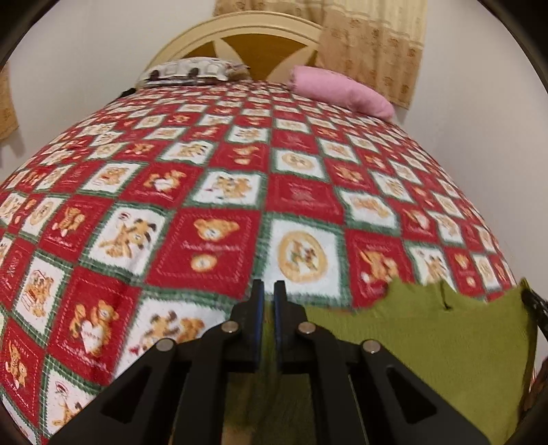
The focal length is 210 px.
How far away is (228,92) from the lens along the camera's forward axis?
0.713m

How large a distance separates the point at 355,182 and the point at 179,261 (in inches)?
10.97

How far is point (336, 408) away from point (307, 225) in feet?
0.612

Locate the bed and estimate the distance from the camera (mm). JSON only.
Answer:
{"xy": [212, 191], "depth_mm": 245}

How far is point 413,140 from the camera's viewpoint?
2.410ft

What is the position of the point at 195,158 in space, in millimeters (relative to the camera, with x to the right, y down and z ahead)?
(-114, -119, 300)

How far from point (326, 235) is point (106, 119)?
760 mm

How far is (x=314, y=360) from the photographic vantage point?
0.063 meters

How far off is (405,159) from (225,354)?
640 millimetres

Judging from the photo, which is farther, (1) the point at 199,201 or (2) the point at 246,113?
(2) the point at 246,113

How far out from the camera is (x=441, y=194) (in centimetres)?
37.9

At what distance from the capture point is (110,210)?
19.6cm

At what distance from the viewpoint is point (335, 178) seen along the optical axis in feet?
1.010

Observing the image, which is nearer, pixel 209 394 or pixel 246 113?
pixel 209 394

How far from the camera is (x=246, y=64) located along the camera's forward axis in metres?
1.046

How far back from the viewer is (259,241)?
0.625 feet

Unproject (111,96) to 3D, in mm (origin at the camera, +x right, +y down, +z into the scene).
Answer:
(-1305, -1150, 1096)

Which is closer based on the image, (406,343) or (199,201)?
(406,343)
